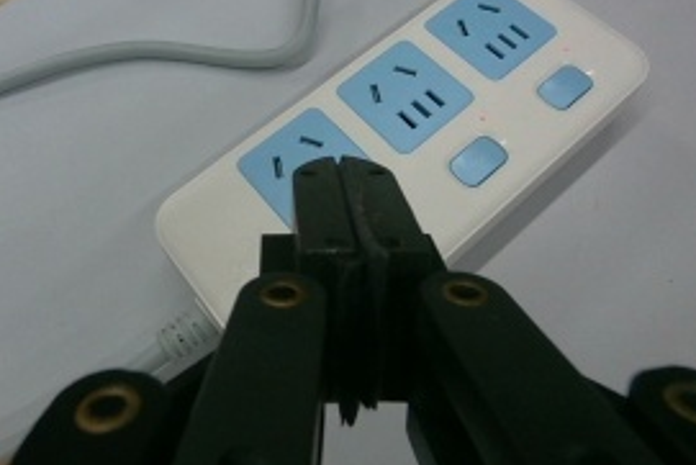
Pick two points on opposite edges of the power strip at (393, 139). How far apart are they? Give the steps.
Real span ≈ 7.3 cm
Endpoints: (343, 70), (471, 246)
Span in the image = √((471 − 343)² + (246 − 70)²) = 218 px
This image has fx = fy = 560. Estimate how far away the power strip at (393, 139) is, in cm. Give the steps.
Depth = focal length × real span ÷ span in the image = 560 × 7.3 ÷ 218 = 18.8 cm
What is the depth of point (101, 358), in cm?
18.3
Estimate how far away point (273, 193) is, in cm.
17.4
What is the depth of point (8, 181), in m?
0.217
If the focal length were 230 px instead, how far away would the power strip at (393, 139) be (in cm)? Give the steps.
Depth = focal length × real span ÷ span in the image = 230 × 7.3 ÷ 218 = 7.7 cm
